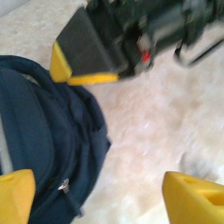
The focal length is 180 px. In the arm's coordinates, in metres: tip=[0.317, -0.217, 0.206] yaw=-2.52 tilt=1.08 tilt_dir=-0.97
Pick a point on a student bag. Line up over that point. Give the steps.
Student bag: pixel (34, 130)
Spot straight below the gripper: (93, 220)
Error right in the image ≈ -0.071 m
Error up in the image ≈ 0.081 m
Image right, in the arm's axes = (cos(yaw), sin(yaw)) = (cos(-2.52), sin(-2.52)) = (-0.813, -0.582)
Image up, in the arm's axes = (-sin(yaw), cos(yaw)) = (0.582, -0.813)
Move = error right · image right + error up · image up = -0.071 · (-0.813, -0.582) + 0.081 · (0.582, -0.813) = (0.105, -0.025) m
New position = tip + move = (0.317, -0.217) + (0.105, -0.025) = (0.422, -0.242) m
Distance to move = √(0.105² + (-0.025)²) = 0.108 m
Lined up to begin with (within 0.02 m)? 0.108 ≥ 0.02, so no
